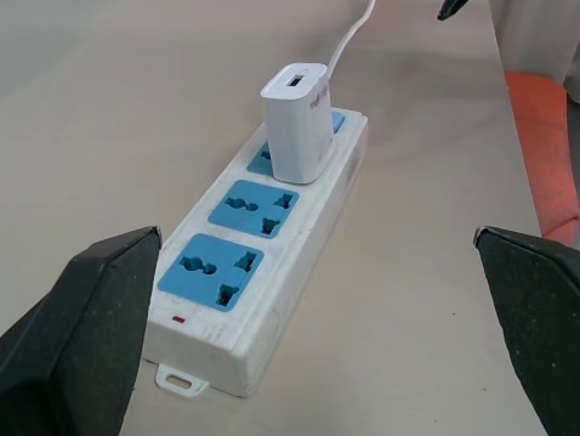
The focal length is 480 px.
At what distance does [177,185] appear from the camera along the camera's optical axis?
0.285 meters

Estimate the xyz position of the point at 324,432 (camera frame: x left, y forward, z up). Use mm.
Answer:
(-13, 176, -79)

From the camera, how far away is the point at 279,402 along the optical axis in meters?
0.185

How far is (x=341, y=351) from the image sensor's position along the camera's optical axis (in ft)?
0.660

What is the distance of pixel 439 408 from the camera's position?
7.19 inches

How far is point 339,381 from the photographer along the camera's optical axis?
19.1 cm

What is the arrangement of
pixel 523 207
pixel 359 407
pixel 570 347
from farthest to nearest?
pixel 523 207
pixel 359 407
pixel 570 347

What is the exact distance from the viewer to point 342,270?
0.234m

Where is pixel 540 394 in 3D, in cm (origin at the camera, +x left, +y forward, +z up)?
(-4.2, 8.2, -3.0)

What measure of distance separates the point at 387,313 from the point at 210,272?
0.264 feet

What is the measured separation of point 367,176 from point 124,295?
0.736 ft

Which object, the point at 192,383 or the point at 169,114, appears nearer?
the point at 192,383

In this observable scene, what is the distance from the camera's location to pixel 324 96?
0.226 m

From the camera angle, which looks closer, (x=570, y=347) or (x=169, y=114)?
(x=570, y=347)

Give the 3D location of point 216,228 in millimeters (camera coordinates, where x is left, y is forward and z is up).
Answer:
(33, 214, -5)

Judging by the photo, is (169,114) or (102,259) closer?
(102,259)

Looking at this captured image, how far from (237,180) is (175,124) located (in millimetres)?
119

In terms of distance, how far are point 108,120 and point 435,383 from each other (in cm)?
27.4

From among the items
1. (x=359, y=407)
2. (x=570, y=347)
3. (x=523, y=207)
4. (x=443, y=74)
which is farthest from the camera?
(x=443, y=74)

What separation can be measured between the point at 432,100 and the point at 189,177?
19.1cm

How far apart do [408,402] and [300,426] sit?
0.042 m

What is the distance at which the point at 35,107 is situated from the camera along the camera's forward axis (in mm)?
353

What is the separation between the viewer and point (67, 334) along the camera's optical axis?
0.062m
